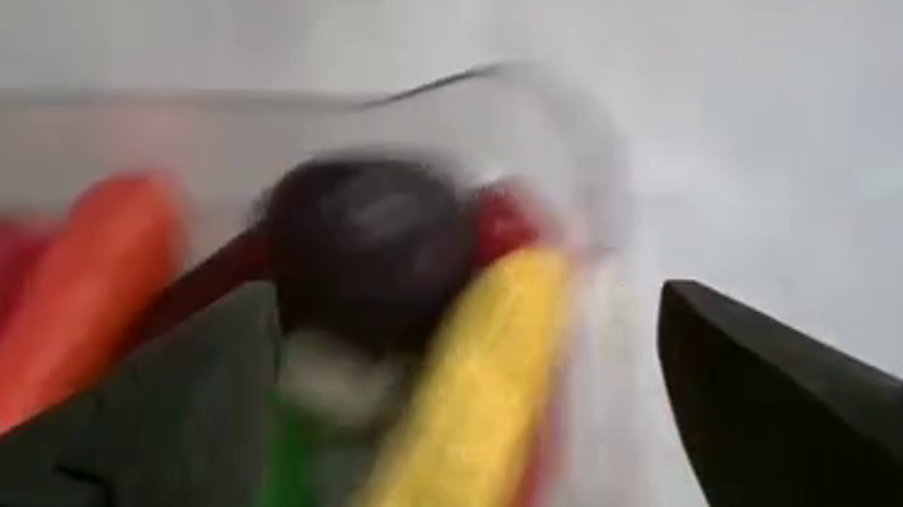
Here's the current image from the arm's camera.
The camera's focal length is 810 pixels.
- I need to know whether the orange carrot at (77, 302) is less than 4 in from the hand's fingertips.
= no
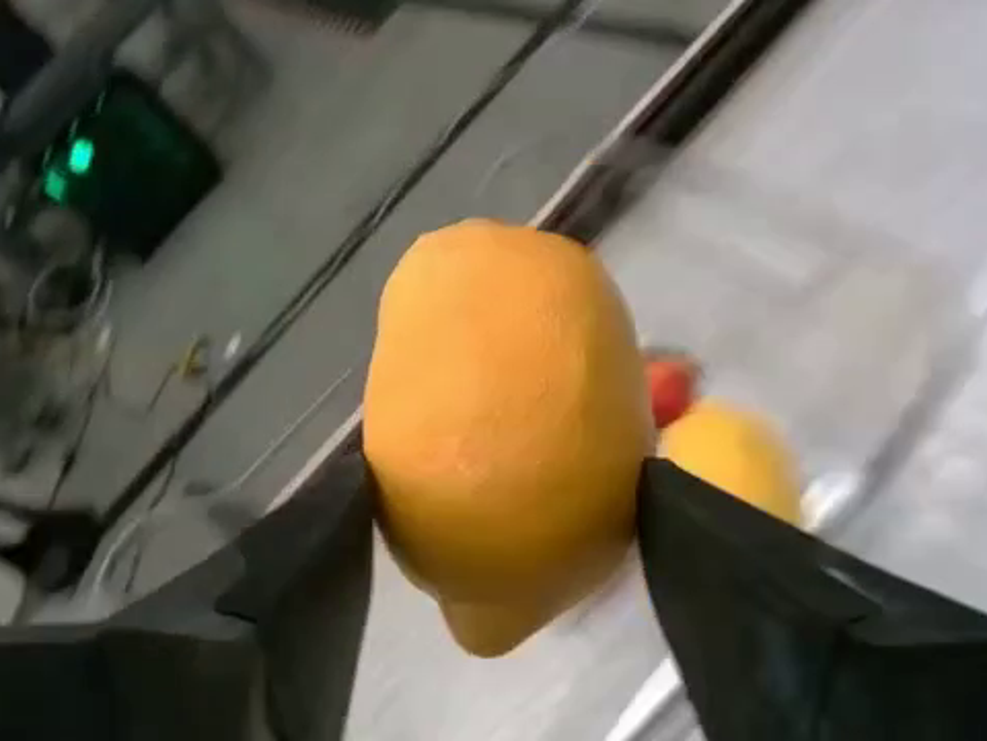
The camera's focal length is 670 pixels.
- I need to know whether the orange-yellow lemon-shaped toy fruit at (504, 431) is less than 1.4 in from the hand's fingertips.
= yes
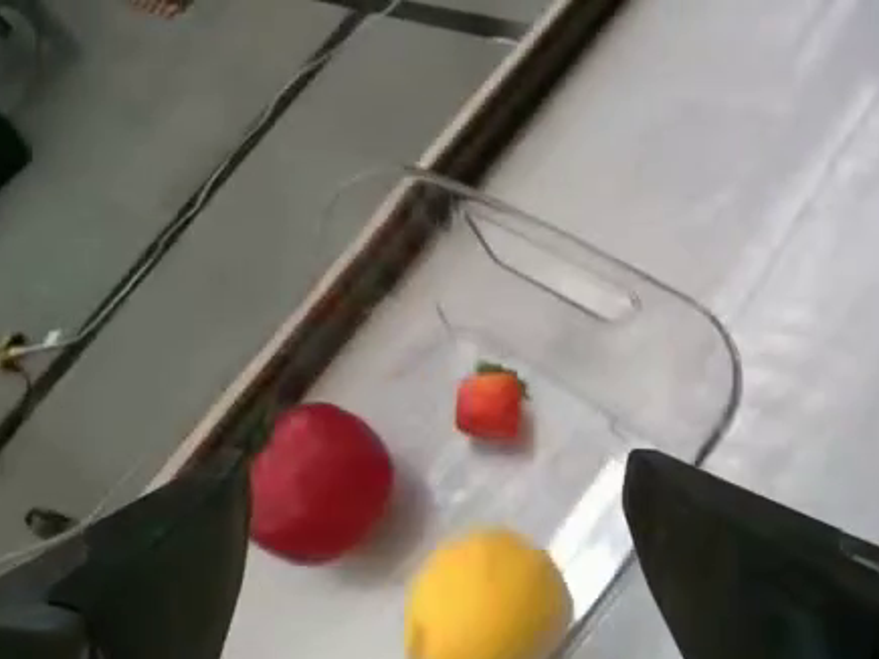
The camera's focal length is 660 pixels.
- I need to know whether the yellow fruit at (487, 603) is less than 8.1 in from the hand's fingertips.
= yes
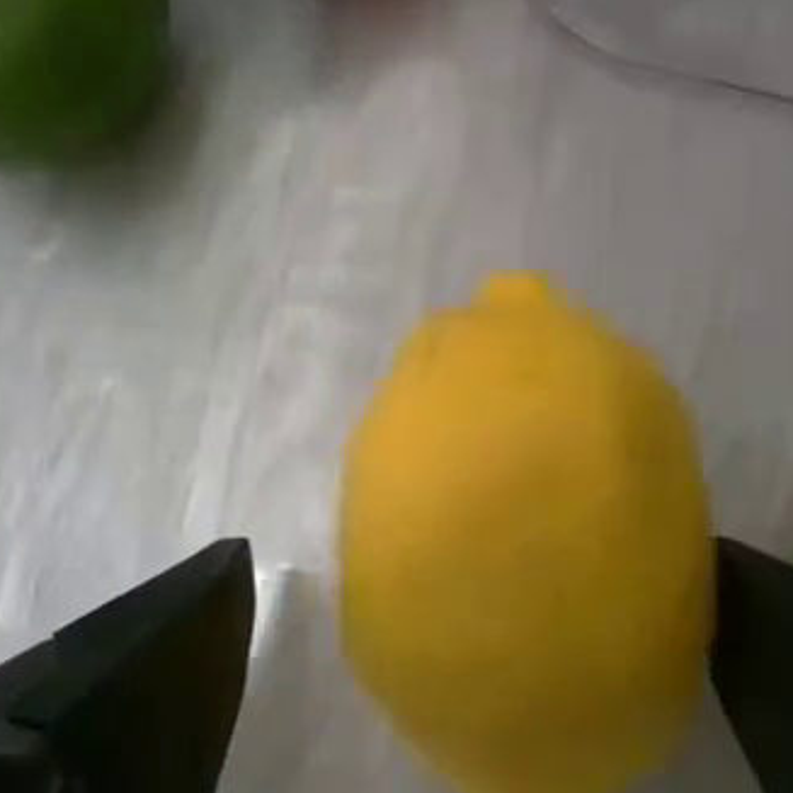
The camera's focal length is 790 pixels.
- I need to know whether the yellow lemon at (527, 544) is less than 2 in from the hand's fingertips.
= yes
